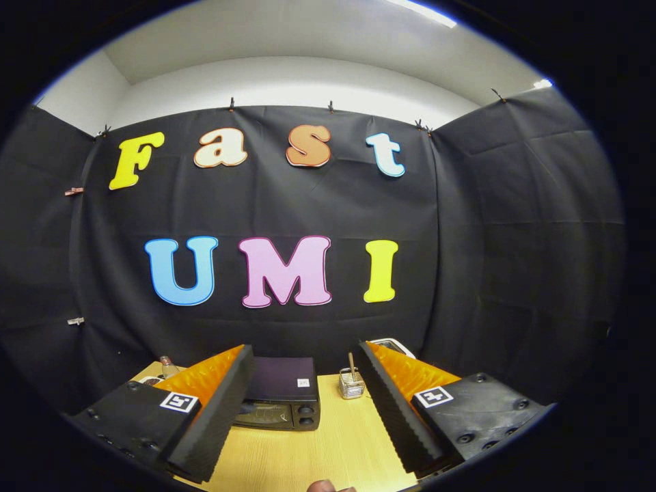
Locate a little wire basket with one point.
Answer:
(351, 385)

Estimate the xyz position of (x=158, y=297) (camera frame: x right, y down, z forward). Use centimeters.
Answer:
(-69.8, 24.7, 68.7)

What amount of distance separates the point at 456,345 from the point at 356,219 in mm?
894

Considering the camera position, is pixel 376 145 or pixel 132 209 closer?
pixel 132 209

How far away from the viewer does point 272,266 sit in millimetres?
805

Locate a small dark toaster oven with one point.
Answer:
[281,396]

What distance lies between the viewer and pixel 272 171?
2.635ft

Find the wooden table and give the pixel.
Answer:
[307,451]

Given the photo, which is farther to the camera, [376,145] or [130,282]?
[376,145]

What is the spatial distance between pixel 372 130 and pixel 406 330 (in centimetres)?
111.7

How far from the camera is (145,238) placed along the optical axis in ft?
2.219

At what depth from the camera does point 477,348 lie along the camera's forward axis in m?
0.770

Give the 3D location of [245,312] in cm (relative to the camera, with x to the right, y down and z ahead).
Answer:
(-31.6, 29.9, 77.9)

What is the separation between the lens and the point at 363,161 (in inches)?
35.56

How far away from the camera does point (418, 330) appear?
3.138 feet

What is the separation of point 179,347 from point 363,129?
4.760 ft

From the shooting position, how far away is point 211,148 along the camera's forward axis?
29.27 inches

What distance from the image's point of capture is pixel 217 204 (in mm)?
758

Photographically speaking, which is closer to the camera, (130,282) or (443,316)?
(130,282)

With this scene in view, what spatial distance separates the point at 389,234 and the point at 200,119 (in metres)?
1.068

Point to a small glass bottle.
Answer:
(167, 367)
